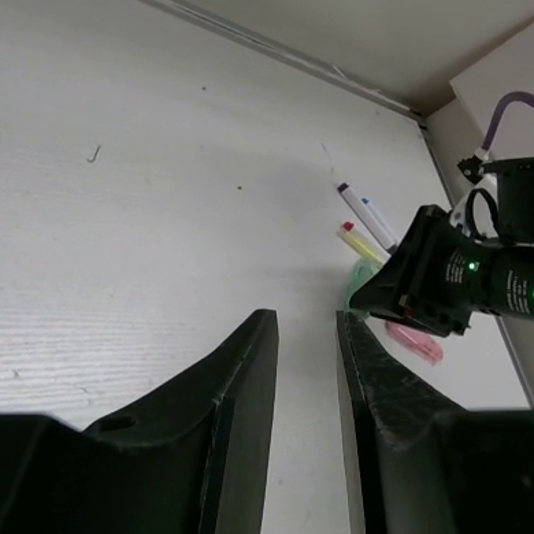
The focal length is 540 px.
Input: how far ahead along the gripper direction is the yellow pen near (347, 233)
Output: 0.308 metres forward.
Input: If I wanted my jaws lined up with the yellow pen near (347, 233), how far would I slide sideways?
Output: Best guess: 0.030 metres to the right.
